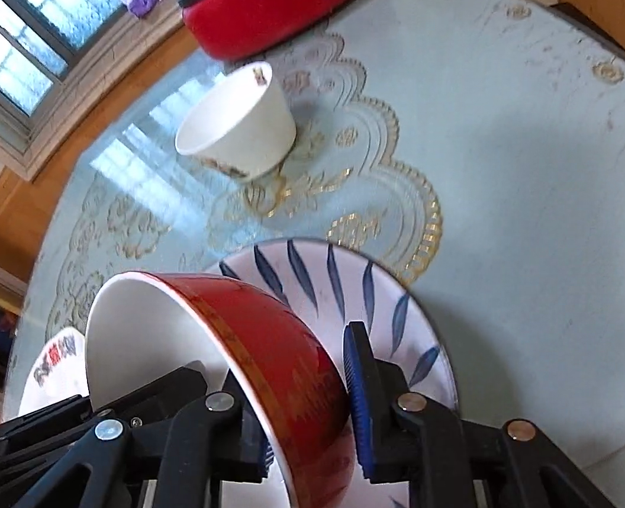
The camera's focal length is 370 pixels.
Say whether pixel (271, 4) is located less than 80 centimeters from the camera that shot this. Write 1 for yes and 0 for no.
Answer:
1
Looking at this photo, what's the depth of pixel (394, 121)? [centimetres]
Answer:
26.6 centimeters
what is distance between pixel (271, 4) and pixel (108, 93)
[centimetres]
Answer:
127.1 centimeters
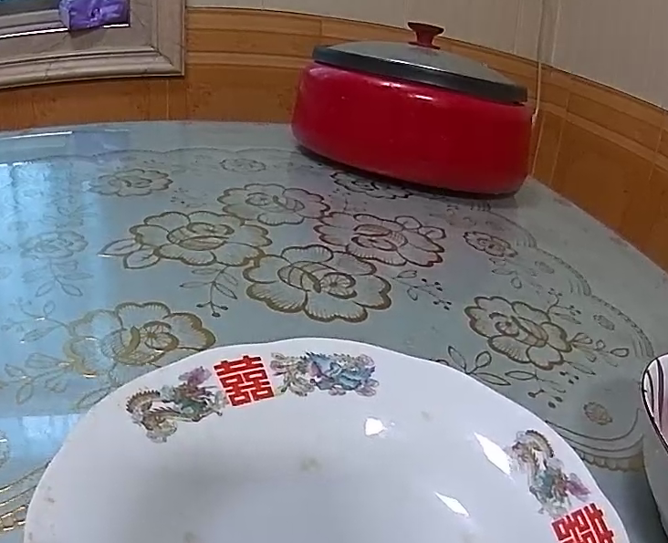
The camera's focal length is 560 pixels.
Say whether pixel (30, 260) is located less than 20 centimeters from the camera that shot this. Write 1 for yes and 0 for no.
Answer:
0
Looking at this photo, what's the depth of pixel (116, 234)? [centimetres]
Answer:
43.6 centimeters
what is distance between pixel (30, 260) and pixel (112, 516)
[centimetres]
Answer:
29.6 centimeters
